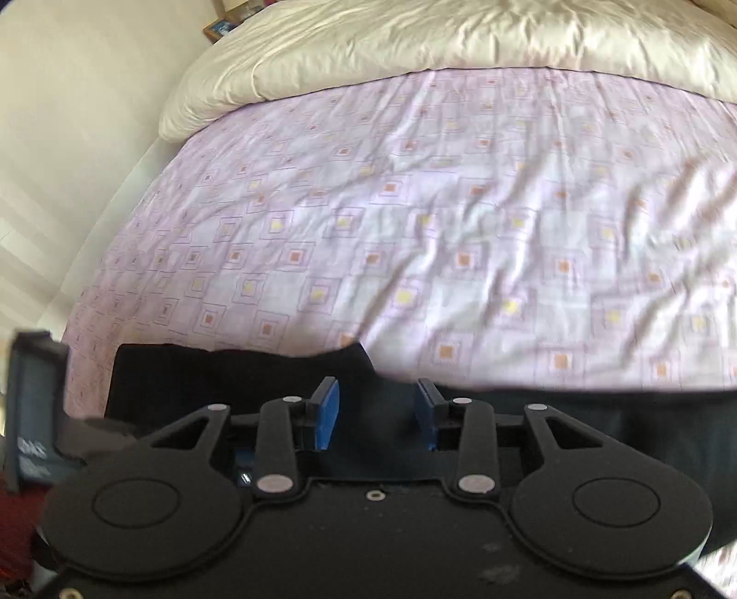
the rumpled cream duvet at (x=415, y=41) range from camera: 420 millimetres.
measured depth of pixel (x=550, y=425): 81 millimetres.
farther target (pixel (x=572, y=314), pixel (x=217, y=71)): Pixel (x=217, y=71).
camera range to pixel (x=248, y=74): 527 millimetres.
